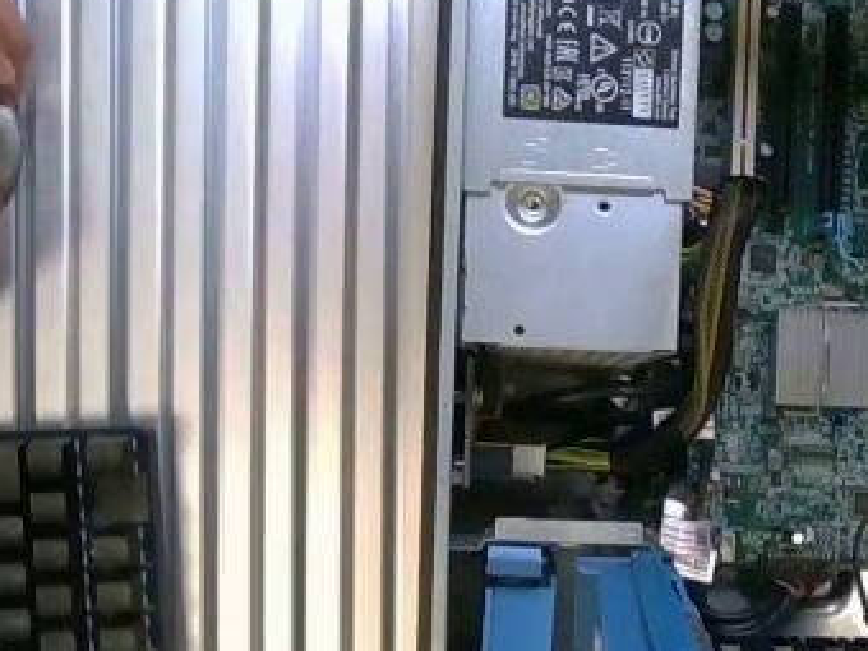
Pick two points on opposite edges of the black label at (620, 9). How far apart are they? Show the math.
Real span ≈ 5.0 cm
Opposite edges: (510, 4), (683, 12)
Apparent span = √((683 − 510)² + (12 − 4)²) = 173 px
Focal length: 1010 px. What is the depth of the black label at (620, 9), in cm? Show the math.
Depth = focal length × real span ÷ apparent span = 1010 × 5.0 ÷ 173 = 29.2 cm
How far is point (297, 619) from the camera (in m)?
0.462
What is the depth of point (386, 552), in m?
0.461
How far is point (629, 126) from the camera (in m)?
0.288
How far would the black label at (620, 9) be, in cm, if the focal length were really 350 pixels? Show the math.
Depth = focal length × real span ÷ apparent span = 350 × 5.0 ÷ 173 = 10.1 cm
